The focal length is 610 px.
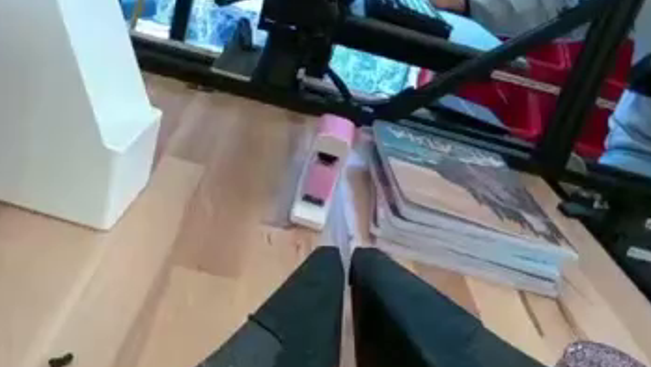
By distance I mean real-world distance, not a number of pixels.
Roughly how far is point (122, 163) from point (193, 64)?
14.71 inches

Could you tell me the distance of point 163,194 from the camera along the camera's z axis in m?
0.434

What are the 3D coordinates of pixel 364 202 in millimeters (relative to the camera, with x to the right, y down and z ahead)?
(32, 16, 523)

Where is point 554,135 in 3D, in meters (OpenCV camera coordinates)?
(0.303, -0.065, 0.818)

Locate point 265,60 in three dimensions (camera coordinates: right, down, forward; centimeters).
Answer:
(-7.3, -14.7, 71.6)

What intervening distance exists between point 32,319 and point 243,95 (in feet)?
1.464

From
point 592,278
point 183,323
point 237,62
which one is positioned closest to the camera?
point 183,323

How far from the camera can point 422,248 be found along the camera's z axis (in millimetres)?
489

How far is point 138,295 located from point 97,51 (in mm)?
162

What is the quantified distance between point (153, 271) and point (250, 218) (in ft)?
0.321

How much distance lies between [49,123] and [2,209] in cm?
6.8

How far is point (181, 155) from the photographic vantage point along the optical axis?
496 millimetres

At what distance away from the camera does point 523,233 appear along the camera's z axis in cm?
50.6

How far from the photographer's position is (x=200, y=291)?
1.154 ft

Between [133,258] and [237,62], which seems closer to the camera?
[133,258]

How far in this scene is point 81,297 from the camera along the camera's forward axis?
32.1cm

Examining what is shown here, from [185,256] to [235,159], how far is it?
0.502ft

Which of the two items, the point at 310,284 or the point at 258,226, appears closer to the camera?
the point at 310,284

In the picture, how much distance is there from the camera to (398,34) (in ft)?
2.441

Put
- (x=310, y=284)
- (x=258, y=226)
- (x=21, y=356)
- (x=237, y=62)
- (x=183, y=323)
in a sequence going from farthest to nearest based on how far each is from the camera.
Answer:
(x=237, y=62), (x=258, y=226), (x=183, y=323), (x=21, y=356), (x=310, y=284)

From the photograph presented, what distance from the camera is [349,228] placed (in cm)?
47.4

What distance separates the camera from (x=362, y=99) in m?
0.774

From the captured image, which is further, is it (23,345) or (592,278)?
(592,278)
